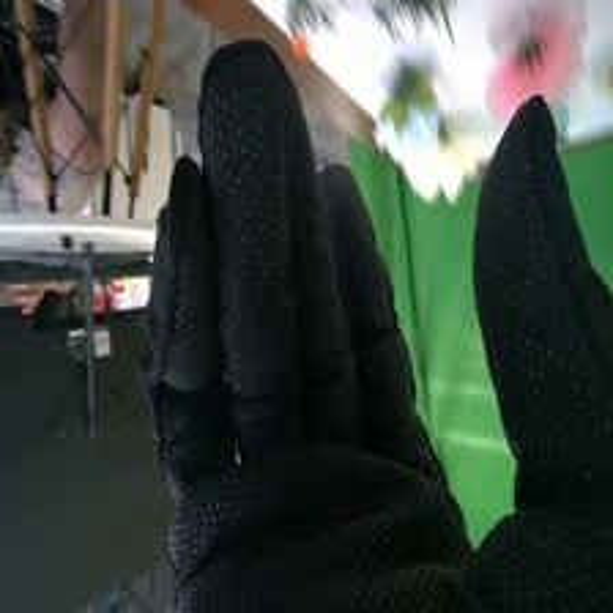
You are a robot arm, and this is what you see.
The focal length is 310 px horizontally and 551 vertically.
Q: Guess how far the spot at pixel (447, 225) is from the lens. Answer in centimetres. No need to be exact. Answer in JSON.
A: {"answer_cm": 128}
Q: Measure how much further back the spot at pixel (162, 121) is relative to the spot at pixel (493, 428). Answer in centimetres. No need to be exact. Answer in JSON.
A: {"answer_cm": 92}
Q: How far away does the spot at pixel (72, 168) sit from the point where this was shot, in centimetres? No need to be exact. Answer in JSON.
A: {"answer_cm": 86}
Q: The spot at pixel (403, 91) and the spot at pixel (88, 398): how much farther off is the second one, in centimetres? No need to be exact. Answer in JSON.
A: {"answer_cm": 44}
Q: Give the 3D distance separating the spot at pixel (447, 225) and the spot at pixel (403, 91). Answer in centimetres. No need to be exact. Answer in JSON.
A: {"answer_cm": 117}
Q: is the camera less than 70 cm away from the spot at pixel (488, 526)
Answer in JSON.
A: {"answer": false}
Q: How far is the spot at pixel (72, 168) from the spot at pixel (488, 526), in centimetres? No need to be exact. Answer in JSON.
A: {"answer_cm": 159}
